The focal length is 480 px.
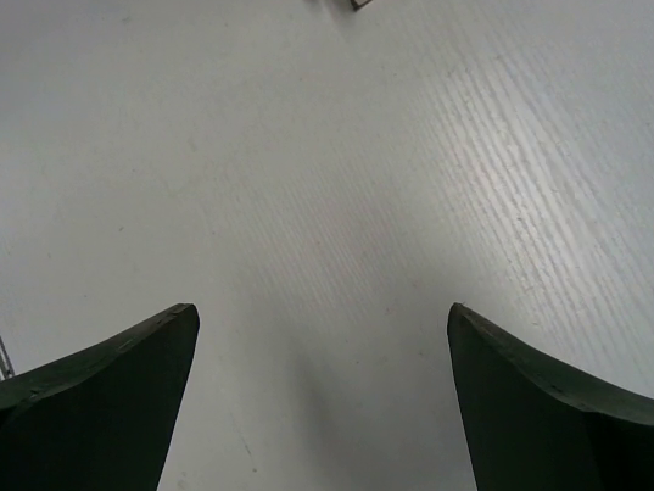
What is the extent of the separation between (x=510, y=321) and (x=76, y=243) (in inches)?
11.71

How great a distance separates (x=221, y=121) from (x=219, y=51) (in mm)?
45

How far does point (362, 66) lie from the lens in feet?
0.938

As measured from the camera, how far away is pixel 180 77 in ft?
1.061

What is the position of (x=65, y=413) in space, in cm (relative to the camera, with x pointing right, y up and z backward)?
(-4.4, -2.8, -8.0)

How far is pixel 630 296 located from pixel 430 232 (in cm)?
10.8

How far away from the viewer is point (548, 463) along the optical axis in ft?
0.253

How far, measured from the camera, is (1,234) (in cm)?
36.7

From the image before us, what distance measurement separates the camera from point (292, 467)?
0.290m

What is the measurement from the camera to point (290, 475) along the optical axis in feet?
0.953

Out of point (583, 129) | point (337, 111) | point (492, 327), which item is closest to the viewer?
point (492, 327)

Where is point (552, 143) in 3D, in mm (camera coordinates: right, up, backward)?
(120, 55, -252)

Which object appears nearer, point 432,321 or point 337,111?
point 432,321

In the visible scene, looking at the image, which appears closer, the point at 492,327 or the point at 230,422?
the point at 492,327

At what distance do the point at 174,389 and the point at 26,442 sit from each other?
2.45 inches

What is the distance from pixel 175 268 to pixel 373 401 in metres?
0.155

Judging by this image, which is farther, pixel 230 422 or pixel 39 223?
pixel 39 223

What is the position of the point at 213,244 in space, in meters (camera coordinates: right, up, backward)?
(-0.073, 0.001, -0.312)

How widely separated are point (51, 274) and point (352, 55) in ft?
0.863

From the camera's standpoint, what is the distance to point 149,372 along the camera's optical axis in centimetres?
11.4

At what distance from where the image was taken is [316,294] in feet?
0.950

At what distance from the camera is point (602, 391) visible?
0.262 ft

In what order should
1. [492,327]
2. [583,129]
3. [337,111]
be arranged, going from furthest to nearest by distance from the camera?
1. [337,111]
2. [583,129]
3. [492,327]
